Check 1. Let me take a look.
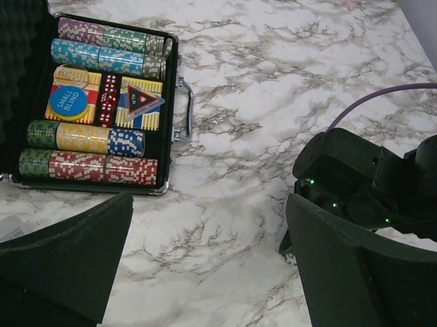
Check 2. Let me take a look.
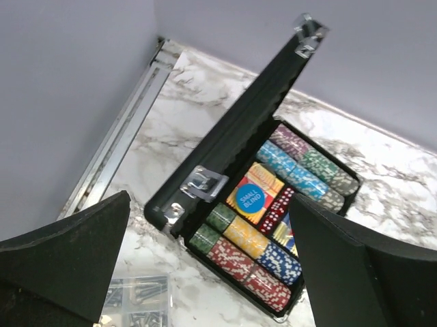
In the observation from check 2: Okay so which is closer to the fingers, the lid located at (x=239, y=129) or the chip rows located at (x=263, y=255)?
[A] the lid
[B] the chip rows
[A]
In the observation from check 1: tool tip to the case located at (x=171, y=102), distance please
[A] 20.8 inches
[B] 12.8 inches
[B]
